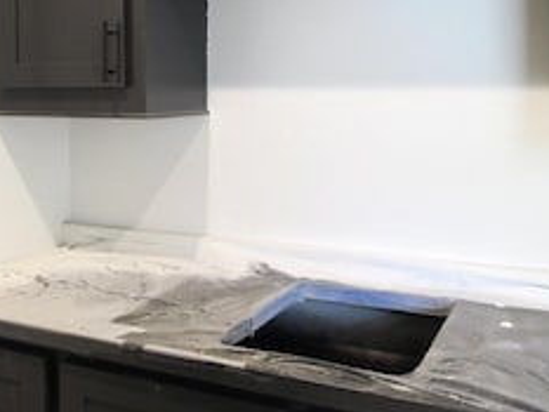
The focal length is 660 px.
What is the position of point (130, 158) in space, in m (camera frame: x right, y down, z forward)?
(-0.46, -0.16, 2.06)

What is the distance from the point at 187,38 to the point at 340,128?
488 millimetres

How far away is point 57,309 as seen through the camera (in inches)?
59.6

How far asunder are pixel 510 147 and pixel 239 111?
28.9 inches

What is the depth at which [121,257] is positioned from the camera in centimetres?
200

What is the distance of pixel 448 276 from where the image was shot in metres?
1.69

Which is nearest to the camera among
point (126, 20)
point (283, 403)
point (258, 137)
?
point (283, 403)

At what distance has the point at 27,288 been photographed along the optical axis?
1680 mm

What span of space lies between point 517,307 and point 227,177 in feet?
2.74

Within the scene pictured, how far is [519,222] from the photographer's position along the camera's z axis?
64.5 inches

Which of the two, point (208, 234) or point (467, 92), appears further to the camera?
point (208, 234)

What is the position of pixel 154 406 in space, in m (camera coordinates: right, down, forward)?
(-0.24, 0.38, 1.32)

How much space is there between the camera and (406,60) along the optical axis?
1673 mm

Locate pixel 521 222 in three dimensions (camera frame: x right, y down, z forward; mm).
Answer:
(591, 29, 1635)

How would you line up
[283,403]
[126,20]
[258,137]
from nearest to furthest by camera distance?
1. [283,403]
2. [126,20]
3. [258,137]

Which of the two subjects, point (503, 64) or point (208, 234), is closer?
point (503, 64)

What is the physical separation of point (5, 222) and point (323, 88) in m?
1.00

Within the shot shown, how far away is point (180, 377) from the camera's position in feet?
4.25

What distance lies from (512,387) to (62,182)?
4.97 ft

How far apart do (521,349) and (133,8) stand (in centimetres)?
115

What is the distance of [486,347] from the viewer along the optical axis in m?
1.35

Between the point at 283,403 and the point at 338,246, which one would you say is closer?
the point at 283,403

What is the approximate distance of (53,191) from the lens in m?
2.10
